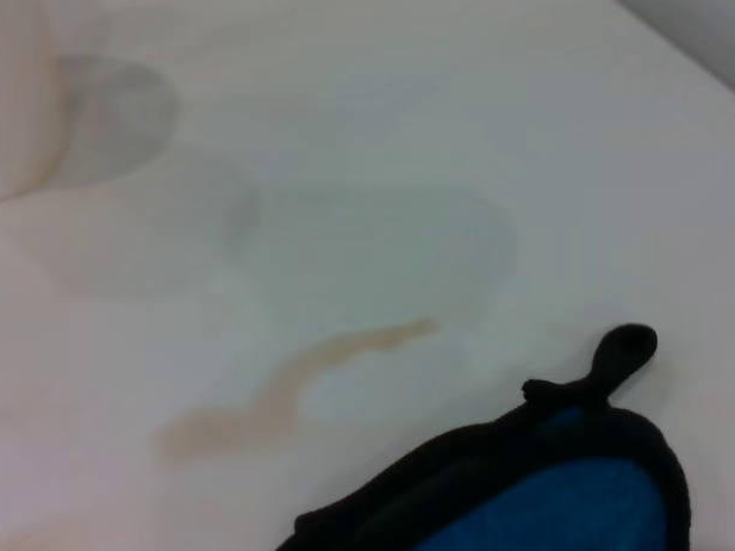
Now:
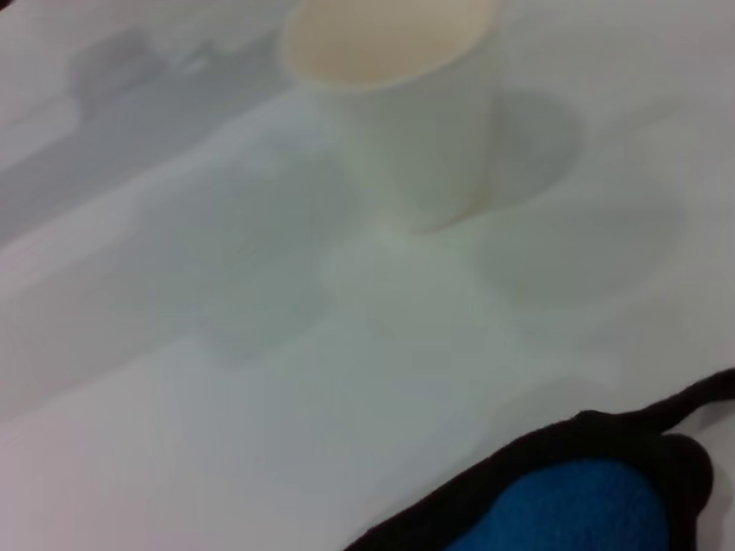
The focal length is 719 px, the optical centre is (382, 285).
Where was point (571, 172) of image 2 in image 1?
[176, 164]
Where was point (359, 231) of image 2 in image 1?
out of view
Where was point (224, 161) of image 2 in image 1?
out of view
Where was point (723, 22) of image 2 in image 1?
[358, 32]
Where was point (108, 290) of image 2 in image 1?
out of view
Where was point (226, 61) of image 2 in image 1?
out of view
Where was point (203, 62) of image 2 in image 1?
out of view
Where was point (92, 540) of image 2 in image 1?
out of view
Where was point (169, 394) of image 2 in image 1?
out of view
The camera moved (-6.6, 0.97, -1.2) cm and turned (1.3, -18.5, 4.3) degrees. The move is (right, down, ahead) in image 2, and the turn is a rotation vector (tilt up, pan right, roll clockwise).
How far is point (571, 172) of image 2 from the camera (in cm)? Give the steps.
Match in image 1: (176, 164)
Lens distortion: small
With the camera's turn undone = (176, 164) rotated by (-1.3, 18.5, -4.3) degrees = (406, 192)
Disparity in x = 406 − 571 = -165 px
Pixels from centre = 406 − 382 = 24 px
Depth = (focal length × move right − pixels from centre × move ahead) / disparity = (719 × (-6.6) − 24 × (-1.2)) / (-165) = (-4745.4 − (-28.8)) / (-165) = -4716.6 / (-165) = 28.6 cm
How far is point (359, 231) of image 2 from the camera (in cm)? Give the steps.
Match in image 1: out of view, so can't triangulate
Depth by eye ≈ 30.3 cm
